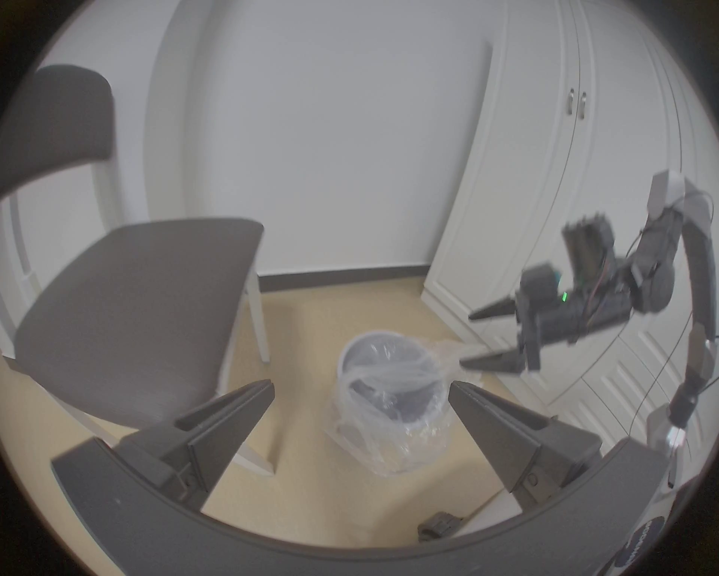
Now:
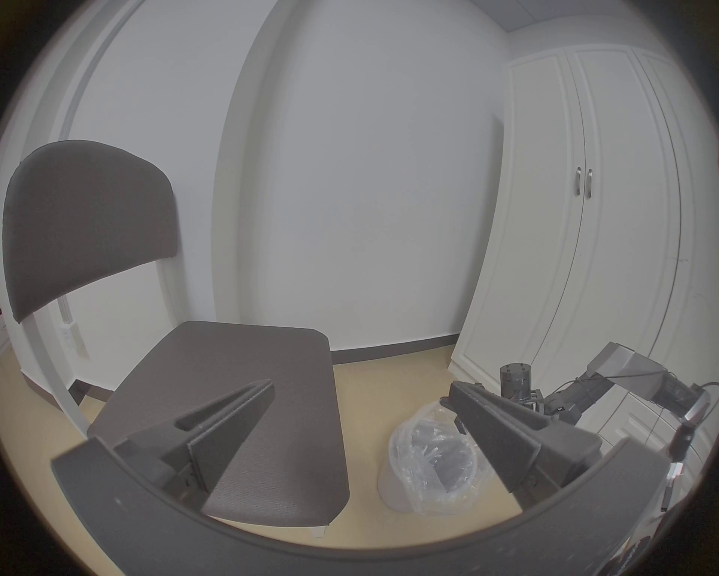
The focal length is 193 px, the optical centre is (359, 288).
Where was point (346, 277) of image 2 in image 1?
[306, 187]
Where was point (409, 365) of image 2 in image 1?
[378, 292]
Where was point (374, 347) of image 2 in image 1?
[340, 271]
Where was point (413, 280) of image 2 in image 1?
[383, 197]
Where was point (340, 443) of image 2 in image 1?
[226, 316]
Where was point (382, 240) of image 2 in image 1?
[347, 147]
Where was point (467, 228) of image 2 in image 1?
[447, 148]
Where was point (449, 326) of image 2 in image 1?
[423, 255]
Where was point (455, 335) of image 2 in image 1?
[428, 265]
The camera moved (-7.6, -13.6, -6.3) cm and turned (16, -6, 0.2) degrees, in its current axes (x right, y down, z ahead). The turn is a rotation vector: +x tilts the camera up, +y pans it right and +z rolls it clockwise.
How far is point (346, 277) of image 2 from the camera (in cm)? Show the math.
In image 1: (306, 187)
Lens distortion: too large to triangulate
Estimated depth ~ 83.6 cm
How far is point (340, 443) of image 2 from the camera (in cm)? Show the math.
In image 1: (226, 316)
Lens distortion: too large to triangulate
Estimated depth ~ 21.0 cm
